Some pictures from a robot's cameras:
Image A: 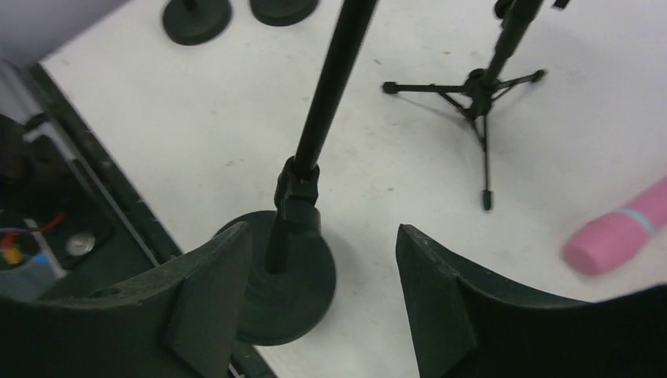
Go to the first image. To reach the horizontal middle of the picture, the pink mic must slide left.
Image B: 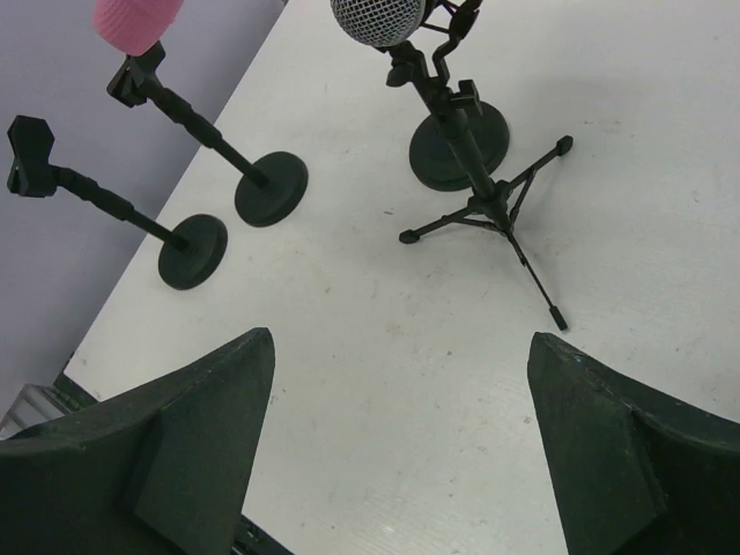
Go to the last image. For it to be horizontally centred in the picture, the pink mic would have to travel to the right.
